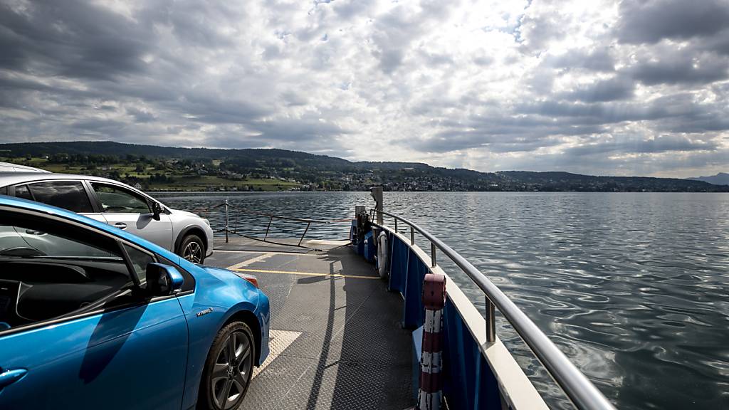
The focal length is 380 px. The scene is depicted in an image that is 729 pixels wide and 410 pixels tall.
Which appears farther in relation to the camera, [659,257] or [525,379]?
[659,257]

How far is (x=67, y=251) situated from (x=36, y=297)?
63.9 inches

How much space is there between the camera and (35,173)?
16.7 ft

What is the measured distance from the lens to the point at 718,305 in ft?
32.4

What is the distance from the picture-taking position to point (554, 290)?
1128cm

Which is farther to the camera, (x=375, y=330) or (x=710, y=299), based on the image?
(x=710, y=299)

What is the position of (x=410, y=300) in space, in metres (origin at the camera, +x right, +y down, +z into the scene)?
(0.59, 1.22, 4.96)

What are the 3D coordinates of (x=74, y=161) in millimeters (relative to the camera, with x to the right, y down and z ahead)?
(-18715, -2779, 24828)

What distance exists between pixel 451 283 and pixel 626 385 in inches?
156

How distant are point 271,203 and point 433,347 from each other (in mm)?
72436

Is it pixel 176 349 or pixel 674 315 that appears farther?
pixel 674 315

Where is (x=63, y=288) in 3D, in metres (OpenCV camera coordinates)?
(-1.85, 0.52, 2.37)

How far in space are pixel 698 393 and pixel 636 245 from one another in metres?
19.2

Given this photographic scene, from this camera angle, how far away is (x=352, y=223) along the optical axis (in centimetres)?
1218

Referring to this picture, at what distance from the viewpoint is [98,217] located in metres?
5.74

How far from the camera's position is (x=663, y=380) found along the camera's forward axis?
586 cm

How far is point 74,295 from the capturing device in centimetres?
229

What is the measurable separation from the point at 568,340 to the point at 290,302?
5.27 meters

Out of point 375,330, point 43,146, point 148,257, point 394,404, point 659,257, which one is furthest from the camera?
point 43,146

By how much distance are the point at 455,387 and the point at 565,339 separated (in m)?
5.53

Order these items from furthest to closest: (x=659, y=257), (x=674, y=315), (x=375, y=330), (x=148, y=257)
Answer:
(x=659, y=257) > (x=674, y=315) > (x=375, y=330) > (x=148, y=257)

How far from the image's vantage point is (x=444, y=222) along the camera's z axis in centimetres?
3581

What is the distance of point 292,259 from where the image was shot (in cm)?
954
